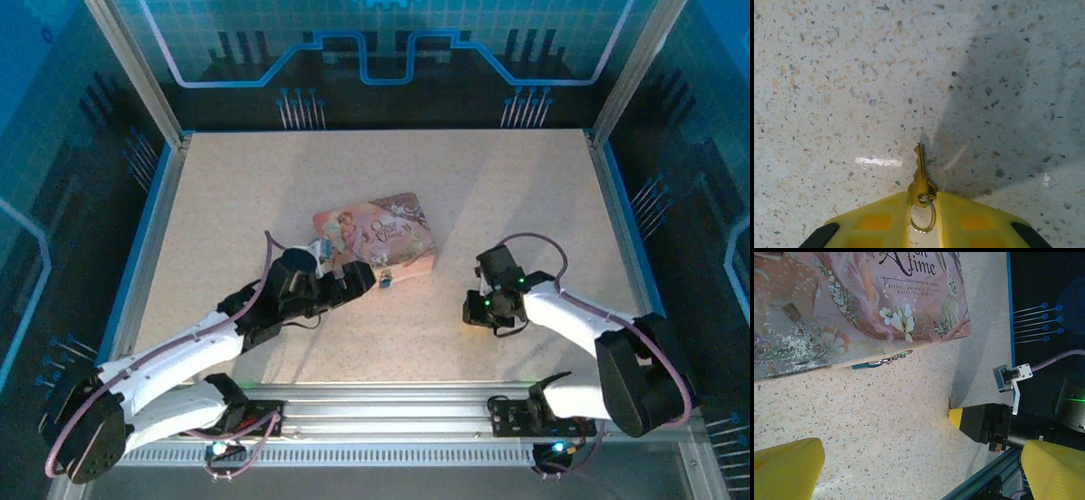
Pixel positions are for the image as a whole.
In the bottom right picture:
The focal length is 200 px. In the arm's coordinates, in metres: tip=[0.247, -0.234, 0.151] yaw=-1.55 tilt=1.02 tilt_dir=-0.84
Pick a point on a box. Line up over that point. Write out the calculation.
Box: at (857, 298)
Spot straight below the gripper: (803, 423)
Error right in the image ≈ -0.003 m
Error up in the image ≈ 0.090 m
Image right, in the arm's axes = (cos(yaw), sin(yaw)) = (cos(-1.55), sin(-1.55)) = (0.021, -1.000)
Image up, in the arm's axes = (-sin(yaw), cos(yaw)) = (1.000, 0.021)
Move = error right × image right + error up × image up = -0.003 × (0.021, -1.000) + 0.090 × (1.000, 0.021) = (0.090, 0.005) m
Goal = tip + move = (0.247, -0.234) + (0.090, 0.005) = (0.337, -0.229) m
Distance to move = √(0.090² + 0.005²) = 0.090 m
Lined up already (within 0.02 m)? 0.090 ≥ 0.02, so no
